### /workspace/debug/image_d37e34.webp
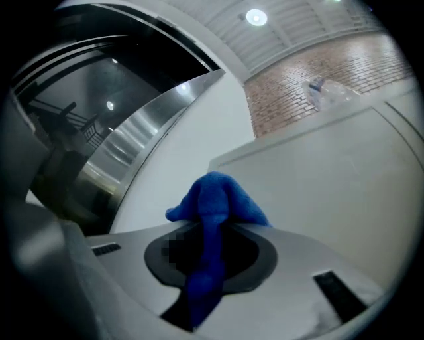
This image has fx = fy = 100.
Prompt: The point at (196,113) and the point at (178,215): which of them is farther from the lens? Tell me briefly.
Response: My answer is the point at (196,113).

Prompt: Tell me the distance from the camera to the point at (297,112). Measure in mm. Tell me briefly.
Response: I'd estimate 573 millimetres.

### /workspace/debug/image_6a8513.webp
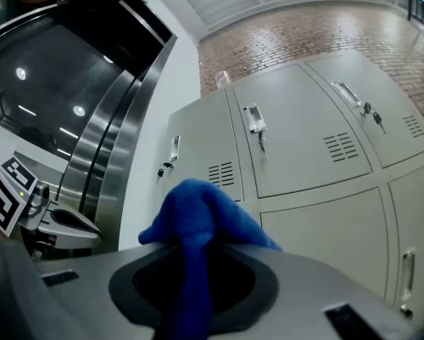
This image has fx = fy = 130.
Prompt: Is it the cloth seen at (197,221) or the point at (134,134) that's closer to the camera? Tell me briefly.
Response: It looks like the cloth seen at (197,221) is nearer.

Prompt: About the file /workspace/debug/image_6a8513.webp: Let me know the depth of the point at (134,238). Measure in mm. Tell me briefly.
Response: Around 318 millimetres.

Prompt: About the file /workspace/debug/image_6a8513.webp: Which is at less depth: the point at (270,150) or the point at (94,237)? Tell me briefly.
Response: the point at (94,237)

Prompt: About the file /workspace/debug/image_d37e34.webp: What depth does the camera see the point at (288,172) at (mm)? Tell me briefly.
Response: About 93 millimetres from the camera.

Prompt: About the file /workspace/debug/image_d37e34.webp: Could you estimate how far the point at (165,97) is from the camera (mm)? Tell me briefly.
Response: 206 millimetres.

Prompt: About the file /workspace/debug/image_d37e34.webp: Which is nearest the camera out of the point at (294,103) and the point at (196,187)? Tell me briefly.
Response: The point at (196,187) is in front.

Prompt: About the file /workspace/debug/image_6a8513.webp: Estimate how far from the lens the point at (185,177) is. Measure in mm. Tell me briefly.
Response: About 378 millimetres from the camera.

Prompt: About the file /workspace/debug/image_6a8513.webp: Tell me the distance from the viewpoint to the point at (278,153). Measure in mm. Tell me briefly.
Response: I'd estimate 281 millimetres.

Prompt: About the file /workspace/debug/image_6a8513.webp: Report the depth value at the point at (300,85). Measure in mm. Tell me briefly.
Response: The camera is 312 millimetres from the point at (300,85).

